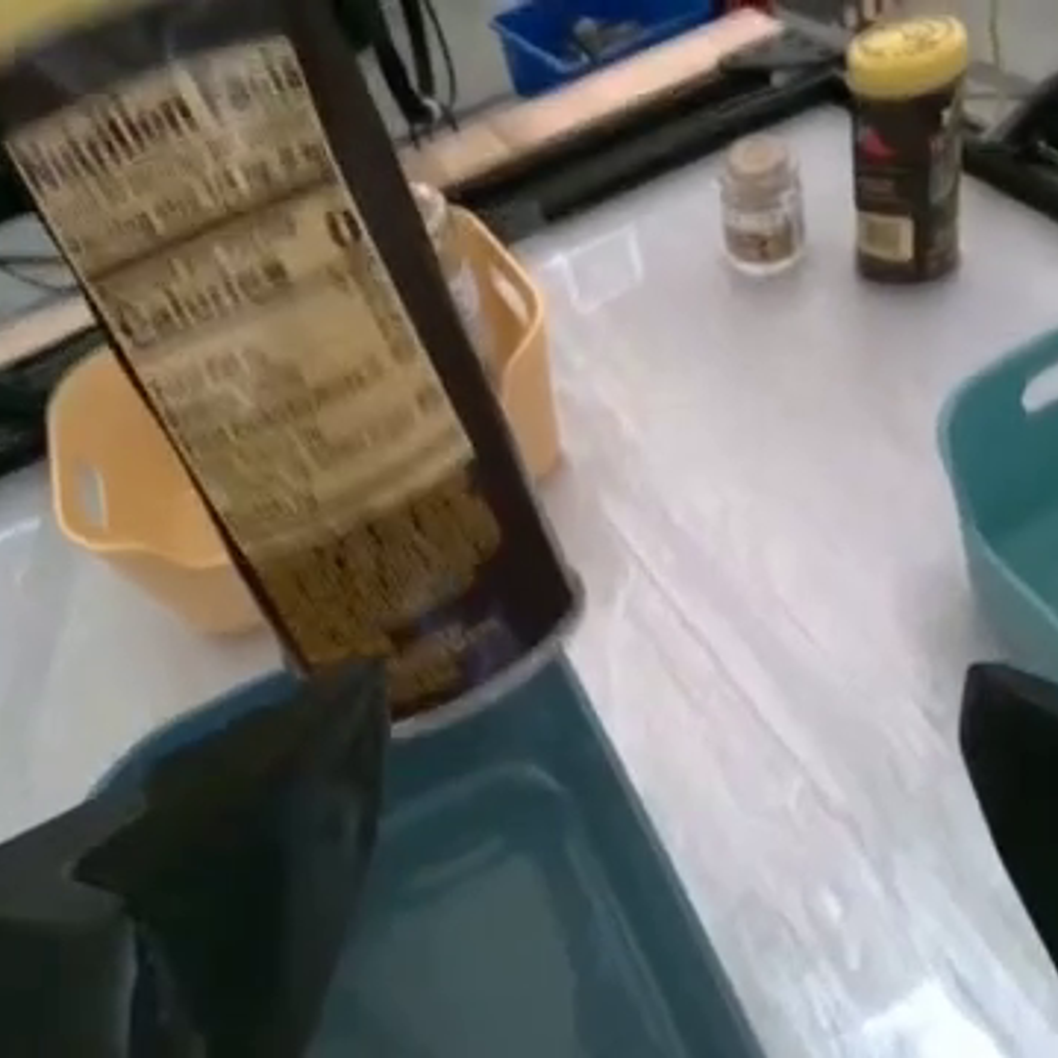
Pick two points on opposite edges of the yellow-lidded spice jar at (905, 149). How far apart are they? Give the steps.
Real size ≈ 4.5 cm
Edges: (853, 149), (959, 149)
Size in pixels = 959 - 853 = 106 px
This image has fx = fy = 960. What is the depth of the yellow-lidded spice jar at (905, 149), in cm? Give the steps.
Distance from the camera = focal length · real size / size in pixels = 960 · 4.5 / 106 = 40.8 cm
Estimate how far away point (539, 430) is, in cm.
40.5
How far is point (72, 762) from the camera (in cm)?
38.1
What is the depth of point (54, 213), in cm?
11.3
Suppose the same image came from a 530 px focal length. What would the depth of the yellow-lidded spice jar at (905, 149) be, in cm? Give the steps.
Distance from the camera = focal length · real size / size in pixels = 530 · 4.5 / 106 = 22.5 cm
